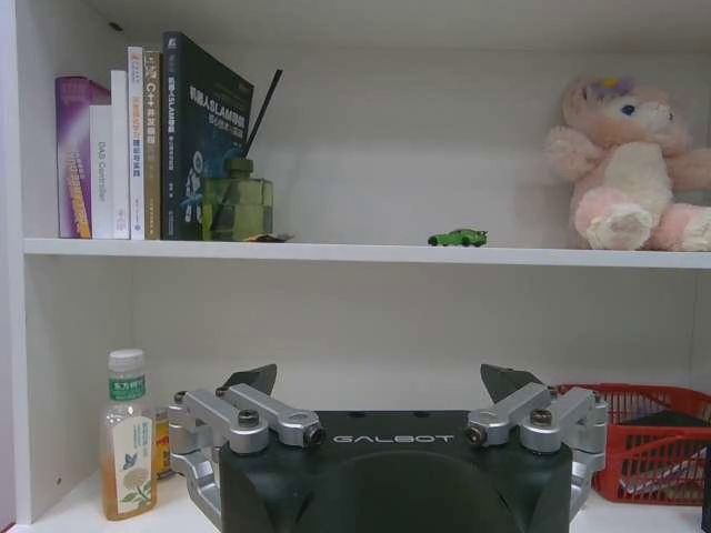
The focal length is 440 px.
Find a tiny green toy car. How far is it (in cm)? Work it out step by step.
Location: (458, 235)
Edge pixels: (429, 238), (487, 238)
Size in the image = 487 - 429 = 58 px
Actual size: about 7.9 cm
Depth = focal length * actual size / size in the image = 440 * 7.9 / 58 = 59.9 cm
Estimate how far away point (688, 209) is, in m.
0.56
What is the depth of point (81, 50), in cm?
59.9
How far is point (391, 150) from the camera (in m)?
0.73
